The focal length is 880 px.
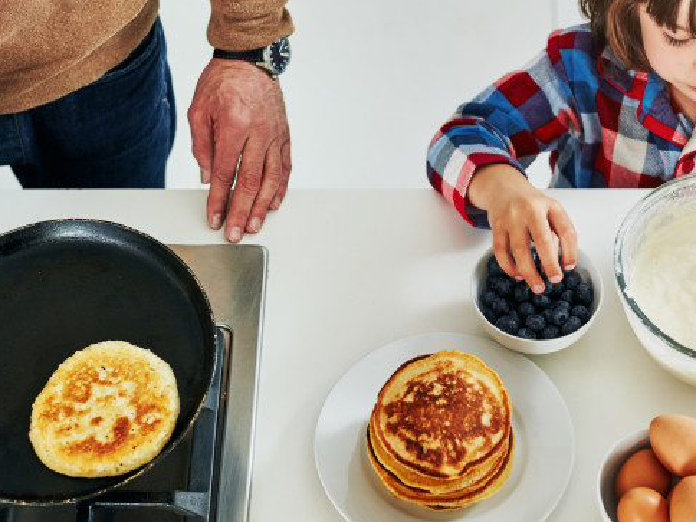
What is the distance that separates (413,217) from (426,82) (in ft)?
4.71

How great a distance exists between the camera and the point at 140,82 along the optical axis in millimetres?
1563

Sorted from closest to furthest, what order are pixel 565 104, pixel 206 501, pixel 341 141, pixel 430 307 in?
pixel 206 501
pixel 430 307
pixel 565 104
pixel 341 141

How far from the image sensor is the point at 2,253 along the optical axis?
3.60ft

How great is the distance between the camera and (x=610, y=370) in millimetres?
1080

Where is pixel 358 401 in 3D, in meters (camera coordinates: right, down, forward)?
(0.01, 0.17, 1.06)

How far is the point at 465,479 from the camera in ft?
2.99

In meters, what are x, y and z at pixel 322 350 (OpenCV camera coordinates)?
(-0.03, 0.11, 1.13)

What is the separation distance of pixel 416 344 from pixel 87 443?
401 mm

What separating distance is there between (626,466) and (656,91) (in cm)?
64

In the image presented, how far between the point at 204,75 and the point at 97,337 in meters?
0.54

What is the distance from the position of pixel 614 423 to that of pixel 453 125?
52 centimetres

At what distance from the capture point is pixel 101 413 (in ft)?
3.33

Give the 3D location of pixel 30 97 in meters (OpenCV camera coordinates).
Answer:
(-0.49, -0.26, 1.38)

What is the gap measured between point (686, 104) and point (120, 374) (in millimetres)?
911

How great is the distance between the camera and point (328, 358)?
1.12m

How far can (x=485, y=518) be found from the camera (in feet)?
3.12

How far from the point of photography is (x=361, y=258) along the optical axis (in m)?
1.21

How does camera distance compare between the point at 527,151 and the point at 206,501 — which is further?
the point at 527,151

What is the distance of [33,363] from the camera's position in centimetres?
106

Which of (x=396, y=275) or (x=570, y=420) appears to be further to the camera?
(x=396, y=275)

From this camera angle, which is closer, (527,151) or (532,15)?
(527,151)

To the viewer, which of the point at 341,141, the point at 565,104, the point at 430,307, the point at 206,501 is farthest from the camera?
the point at 341,141
